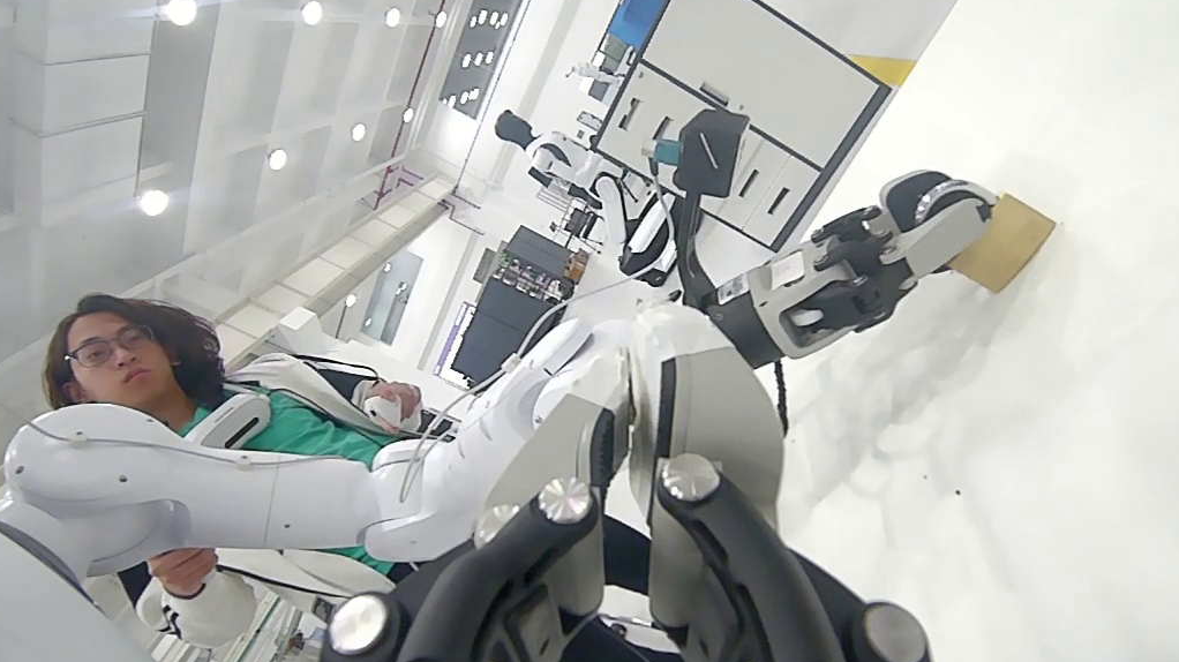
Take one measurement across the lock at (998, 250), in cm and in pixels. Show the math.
True size ≈ 4.5 cm
Opposite edges: (975, 283), (1030, 207)
Apparent size = √((1030 - 975)² + (283 - 207)²) = 94 px
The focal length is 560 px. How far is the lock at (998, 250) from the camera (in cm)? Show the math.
Distance from the camera = focal length · true size / apparent size = 560 · 4.5 / 94 = 26.8 cm
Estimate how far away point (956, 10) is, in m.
0.45
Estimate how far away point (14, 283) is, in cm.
321.5
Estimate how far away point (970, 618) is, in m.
0.23
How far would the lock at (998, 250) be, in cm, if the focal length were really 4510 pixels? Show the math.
Distance from the camera = focal length · true size / apparent size = 4510 · 4.5 / 94 = 215.9 cm
